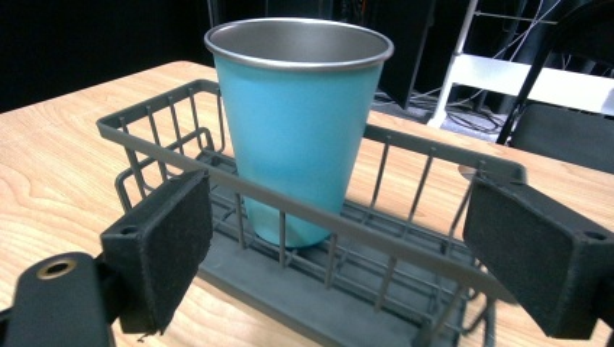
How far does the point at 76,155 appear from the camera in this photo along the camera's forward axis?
0.333 meters

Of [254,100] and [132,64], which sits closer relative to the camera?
[254,100]

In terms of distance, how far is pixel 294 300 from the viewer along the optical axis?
0.631ft

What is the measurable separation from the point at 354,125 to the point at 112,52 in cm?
125.8

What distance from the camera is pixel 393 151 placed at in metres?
0.374

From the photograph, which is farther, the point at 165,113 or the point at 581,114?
the point at 581,114

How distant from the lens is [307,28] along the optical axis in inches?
7.17

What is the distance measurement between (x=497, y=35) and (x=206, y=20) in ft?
4.849

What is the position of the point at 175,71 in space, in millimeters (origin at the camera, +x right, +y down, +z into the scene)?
(-232, -184, 559)

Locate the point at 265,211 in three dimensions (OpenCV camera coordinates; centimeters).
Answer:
(-2.2, 2.1, 17.6)

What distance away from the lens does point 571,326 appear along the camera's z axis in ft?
0.212

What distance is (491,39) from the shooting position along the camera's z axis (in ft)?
5.475

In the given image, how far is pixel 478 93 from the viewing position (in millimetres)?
1843

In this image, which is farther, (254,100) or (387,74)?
(387,74)

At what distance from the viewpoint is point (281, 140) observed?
136 millimetres

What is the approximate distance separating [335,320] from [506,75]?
1.678m

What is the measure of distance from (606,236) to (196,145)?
35.2 centimetres

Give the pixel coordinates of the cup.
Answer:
[297, 130]
